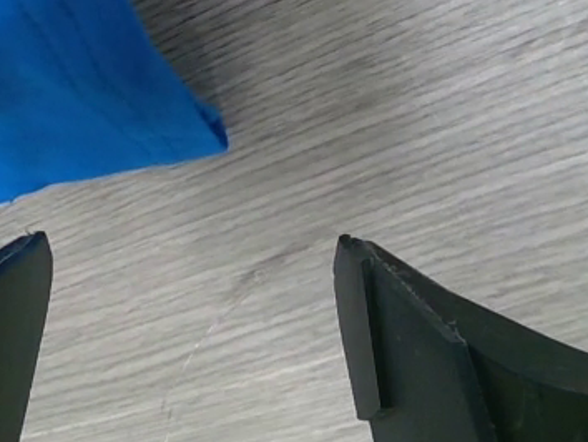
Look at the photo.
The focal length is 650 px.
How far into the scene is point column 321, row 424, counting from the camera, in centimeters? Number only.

20.8

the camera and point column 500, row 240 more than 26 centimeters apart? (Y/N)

N

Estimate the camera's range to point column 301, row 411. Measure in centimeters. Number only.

20.6

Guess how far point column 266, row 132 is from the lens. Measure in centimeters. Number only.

16.4

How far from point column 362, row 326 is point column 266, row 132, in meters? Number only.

0.055

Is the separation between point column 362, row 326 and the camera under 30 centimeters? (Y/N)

Y

